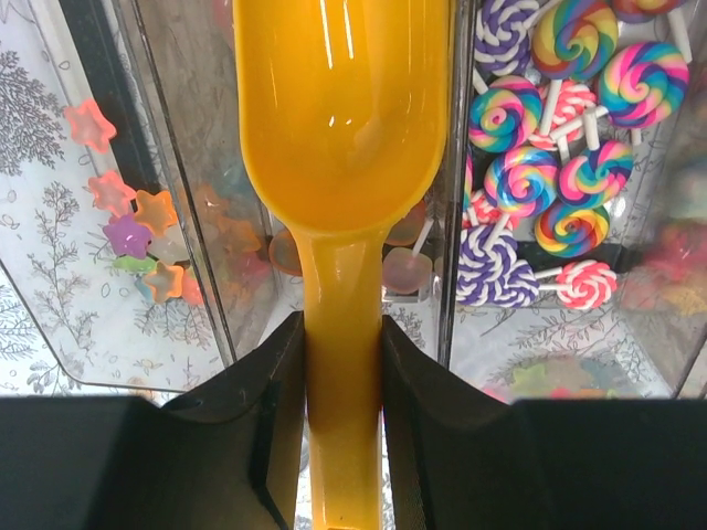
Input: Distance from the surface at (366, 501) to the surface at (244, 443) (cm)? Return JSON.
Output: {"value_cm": 8.2}
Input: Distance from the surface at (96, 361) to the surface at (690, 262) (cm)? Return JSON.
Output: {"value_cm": 32.1}
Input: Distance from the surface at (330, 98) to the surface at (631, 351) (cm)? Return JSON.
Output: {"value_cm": 19.0}
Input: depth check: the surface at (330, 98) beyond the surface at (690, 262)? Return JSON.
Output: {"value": false}
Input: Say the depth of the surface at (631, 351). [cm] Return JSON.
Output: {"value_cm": 21.0}
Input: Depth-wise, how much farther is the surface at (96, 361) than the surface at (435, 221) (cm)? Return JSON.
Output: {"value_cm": 9.9}
